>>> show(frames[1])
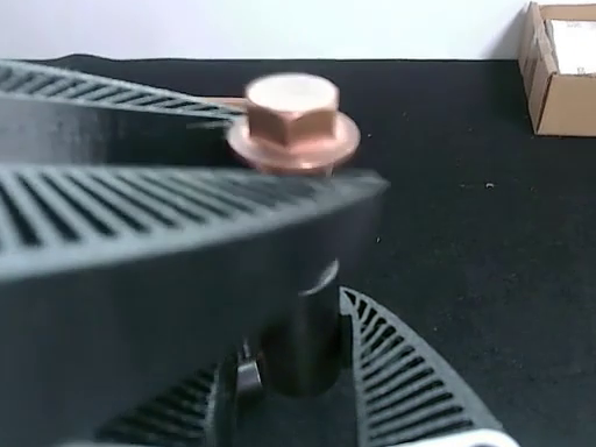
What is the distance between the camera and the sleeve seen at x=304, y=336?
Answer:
0.116 m from the camera.
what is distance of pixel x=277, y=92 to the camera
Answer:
It's roughly 0.090 m from the lens.
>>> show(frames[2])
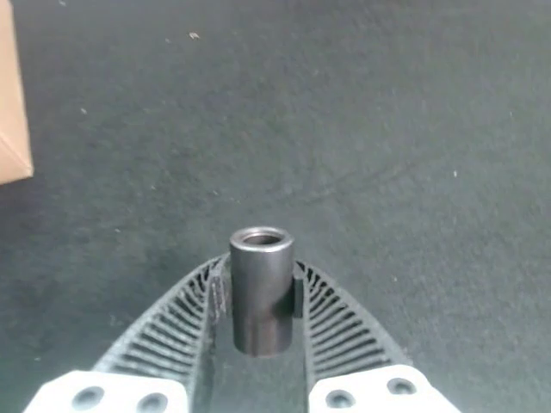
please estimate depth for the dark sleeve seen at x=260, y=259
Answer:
It's about 0.113 m away.
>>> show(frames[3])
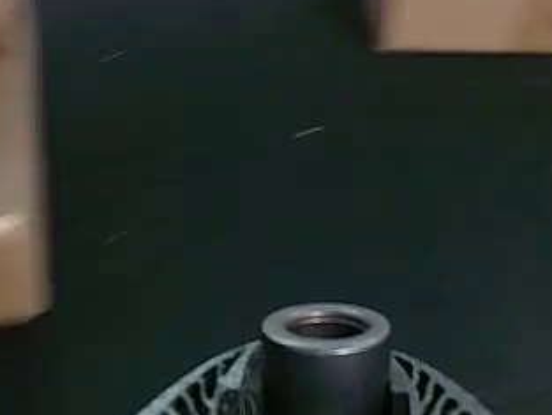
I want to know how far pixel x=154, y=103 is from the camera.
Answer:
0.348 m.
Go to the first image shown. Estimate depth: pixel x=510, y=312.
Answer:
That's 0.289 m.
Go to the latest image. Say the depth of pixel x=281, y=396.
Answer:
It's roughly 0.116 m from the lens.
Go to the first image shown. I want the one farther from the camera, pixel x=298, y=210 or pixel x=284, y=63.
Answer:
Pixel x=284, y=63 is farther.
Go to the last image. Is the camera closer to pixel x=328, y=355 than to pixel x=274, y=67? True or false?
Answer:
True
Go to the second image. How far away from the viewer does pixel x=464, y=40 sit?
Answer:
About 0.276 m from the camera.
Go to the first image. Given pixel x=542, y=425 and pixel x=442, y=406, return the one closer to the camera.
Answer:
The closer one is pixel x=442, y=406.
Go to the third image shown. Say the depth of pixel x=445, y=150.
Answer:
About 0.331 m.
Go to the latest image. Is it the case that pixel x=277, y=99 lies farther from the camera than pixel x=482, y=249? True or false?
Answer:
True
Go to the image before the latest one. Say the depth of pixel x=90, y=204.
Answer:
Around 0.201 m.
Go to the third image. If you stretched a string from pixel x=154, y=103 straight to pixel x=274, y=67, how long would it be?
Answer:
It's about 0.057 m.
